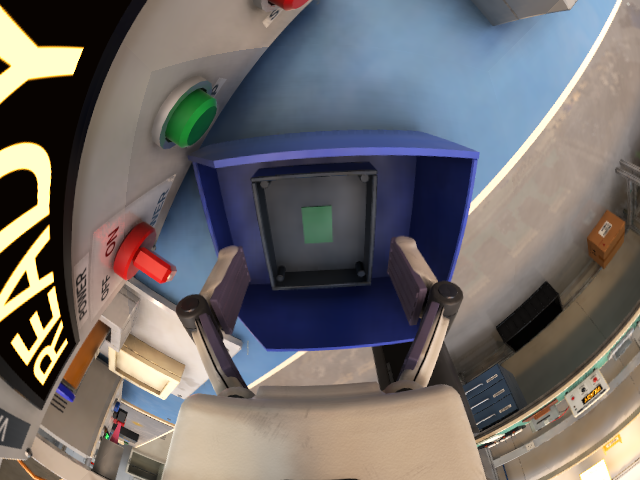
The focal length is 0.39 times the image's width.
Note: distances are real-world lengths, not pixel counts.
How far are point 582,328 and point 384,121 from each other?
263.1 centimetres

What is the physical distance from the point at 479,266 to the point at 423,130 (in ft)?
4.85

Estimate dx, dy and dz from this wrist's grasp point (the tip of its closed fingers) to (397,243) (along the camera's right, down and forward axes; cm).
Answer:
(4.2, -1.2, -0.8)

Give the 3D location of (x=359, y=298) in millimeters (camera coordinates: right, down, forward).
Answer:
(30, 44, 183)

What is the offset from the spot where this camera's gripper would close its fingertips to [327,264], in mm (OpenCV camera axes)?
(7, 5, 55)

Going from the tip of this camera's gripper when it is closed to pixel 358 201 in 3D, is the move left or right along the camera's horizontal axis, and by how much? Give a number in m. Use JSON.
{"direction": "right", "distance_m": 0.027}

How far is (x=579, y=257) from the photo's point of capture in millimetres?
1322

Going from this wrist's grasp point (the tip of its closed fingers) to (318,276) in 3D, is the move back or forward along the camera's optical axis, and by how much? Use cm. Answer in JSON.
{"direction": "forward", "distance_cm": 5.0}

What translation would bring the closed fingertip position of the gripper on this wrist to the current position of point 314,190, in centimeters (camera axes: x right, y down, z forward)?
(-0.2, -4.6, 2.5)

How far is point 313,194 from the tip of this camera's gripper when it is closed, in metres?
0.05

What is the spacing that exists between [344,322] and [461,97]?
17.7 centimetres

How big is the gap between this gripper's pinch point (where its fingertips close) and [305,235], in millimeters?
44

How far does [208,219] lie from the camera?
0.14m

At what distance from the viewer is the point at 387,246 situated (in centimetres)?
18.7

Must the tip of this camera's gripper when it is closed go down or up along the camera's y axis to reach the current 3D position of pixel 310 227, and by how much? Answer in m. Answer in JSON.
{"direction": "up", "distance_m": 0.022}

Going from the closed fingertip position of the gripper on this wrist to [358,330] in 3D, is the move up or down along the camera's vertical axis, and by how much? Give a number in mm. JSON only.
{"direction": "down", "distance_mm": 46}

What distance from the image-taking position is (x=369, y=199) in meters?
0.15

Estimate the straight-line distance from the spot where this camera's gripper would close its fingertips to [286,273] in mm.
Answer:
62

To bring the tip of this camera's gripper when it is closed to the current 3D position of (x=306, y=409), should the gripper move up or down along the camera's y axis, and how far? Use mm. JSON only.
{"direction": "down", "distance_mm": 24}

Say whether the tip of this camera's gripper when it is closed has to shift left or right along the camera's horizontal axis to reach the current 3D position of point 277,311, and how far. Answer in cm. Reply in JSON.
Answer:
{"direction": "left", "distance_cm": 3.0}
